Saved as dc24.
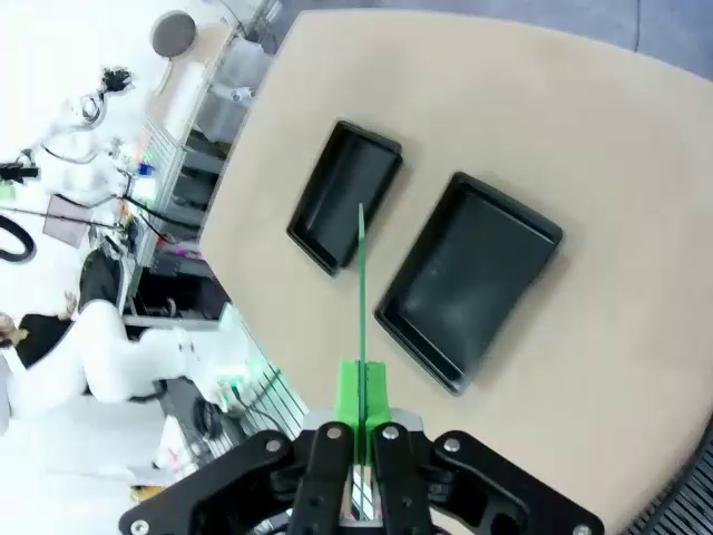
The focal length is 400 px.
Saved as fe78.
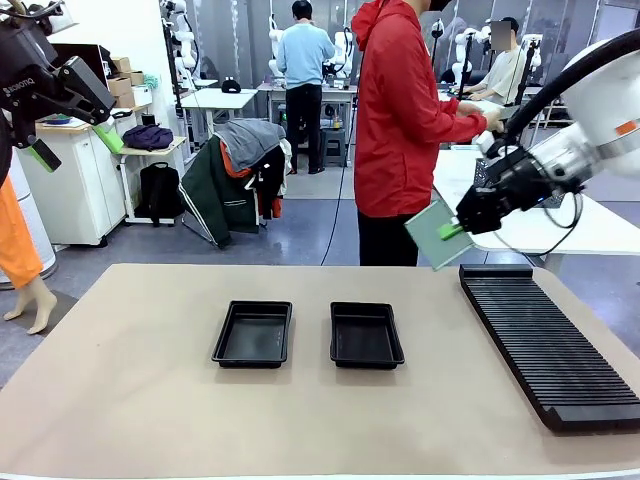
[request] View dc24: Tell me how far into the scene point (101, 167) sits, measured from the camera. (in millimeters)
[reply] About 1529 mm.
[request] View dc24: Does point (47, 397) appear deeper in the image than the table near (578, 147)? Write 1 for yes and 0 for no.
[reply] 1
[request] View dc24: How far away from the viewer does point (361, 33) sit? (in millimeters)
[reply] About 589 mm.
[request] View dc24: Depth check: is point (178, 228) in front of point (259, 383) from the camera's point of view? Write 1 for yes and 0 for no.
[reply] 0
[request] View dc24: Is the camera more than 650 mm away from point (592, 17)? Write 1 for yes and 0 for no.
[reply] 1
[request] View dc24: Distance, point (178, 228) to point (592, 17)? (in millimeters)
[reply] About 2226 mm.
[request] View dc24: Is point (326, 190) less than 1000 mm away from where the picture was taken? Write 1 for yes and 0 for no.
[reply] 1
